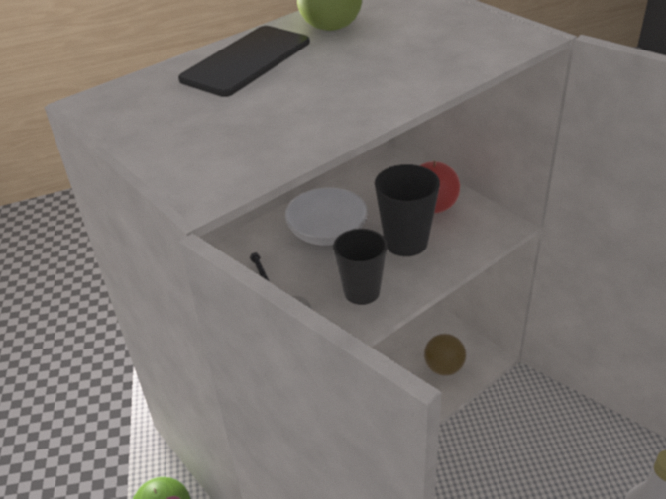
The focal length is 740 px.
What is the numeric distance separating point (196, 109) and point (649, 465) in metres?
0.80

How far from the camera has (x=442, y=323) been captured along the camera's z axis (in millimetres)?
1265

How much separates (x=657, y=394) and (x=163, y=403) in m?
0.69

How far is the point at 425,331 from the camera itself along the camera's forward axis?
1253 mm

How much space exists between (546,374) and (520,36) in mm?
564

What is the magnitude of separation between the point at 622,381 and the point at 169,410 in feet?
2.12

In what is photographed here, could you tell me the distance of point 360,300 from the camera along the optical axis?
0.91 m

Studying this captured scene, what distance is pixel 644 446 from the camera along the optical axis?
3.515 feet

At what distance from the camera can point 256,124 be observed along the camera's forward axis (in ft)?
2.40

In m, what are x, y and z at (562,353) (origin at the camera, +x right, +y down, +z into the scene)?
(0.349, 0.159, 1.125)

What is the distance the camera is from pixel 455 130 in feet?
3.48

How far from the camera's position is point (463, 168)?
108.5 cm

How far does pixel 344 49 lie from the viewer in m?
0.85

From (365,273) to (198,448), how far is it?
1.048ft

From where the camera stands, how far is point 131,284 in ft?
2.74

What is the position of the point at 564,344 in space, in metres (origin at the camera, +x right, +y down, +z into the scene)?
(0.348, 0.142, 1.111)

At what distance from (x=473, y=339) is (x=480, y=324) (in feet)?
0.09

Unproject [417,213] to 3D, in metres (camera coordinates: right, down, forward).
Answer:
(0.106, -0.045, 0.926)
